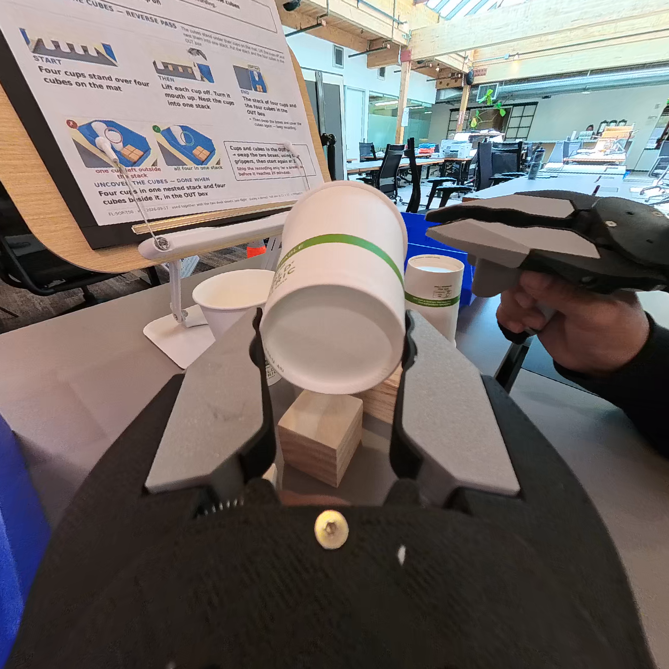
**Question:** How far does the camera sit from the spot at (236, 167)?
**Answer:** Its depth is about 31.9 cm.

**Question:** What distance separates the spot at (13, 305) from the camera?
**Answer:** 214.8 cm or so.

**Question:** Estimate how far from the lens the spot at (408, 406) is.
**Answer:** The spot at (408, 406) sits about 7.9 cm away.

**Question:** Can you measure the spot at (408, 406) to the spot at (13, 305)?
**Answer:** About 323.5 cm apart.

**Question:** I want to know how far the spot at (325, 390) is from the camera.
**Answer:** Maybe 12.8 cm.

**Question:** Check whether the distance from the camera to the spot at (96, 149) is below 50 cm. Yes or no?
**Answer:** yes

